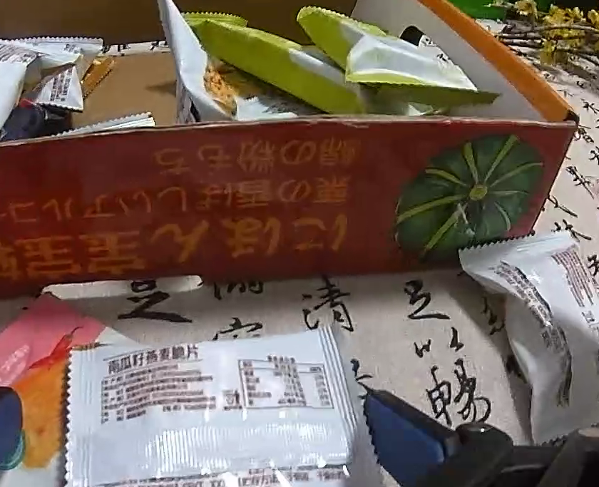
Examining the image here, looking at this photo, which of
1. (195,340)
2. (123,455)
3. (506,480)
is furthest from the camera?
(195,340)

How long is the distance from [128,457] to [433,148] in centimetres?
12.7

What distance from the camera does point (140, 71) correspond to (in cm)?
31.5

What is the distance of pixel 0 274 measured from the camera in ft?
0.543

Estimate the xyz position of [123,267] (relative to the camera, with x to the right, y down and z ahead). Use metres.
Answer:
(-0.060, 0.008, 0.176)

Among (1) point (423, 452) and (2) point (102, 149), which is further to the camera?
(2) point (102, 149)

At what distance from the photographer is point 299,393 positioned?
150 millimetres

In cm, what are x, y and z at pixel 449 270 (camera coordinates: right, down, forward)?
(6.2, 1.0, 21.1)

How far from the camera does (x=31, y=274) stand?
169mm

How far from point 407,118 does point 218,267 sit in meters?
0.082

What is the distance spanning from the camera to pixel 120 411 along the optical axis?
0.136 meters

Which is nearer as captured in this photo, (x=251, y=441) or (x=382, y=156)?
(x=251, y=441)

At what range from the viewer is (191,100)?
162mm

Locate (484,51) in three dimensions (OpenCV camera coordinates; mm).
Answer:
(88, -87, 224)

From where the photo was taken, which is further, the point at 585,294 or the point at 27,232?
the point at 585,294

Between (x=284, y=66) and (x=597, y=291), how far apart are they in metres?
0.173

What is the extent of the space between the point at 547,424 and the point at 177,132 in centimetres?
15.2

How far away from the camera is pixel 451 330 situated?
191mm

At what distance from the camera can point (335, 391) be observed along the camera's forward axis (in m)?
0.155

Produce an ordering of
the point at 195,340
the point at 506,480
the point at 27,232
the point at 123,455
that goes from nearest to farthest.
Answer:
the point at 506,480, the point at 123,455, the point at 27,232, the point at 195,340

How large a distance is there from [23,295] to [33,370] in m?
0.038

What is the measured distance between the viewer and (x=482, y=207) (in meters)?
0.189

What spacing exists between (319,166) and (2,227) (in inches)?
4.01
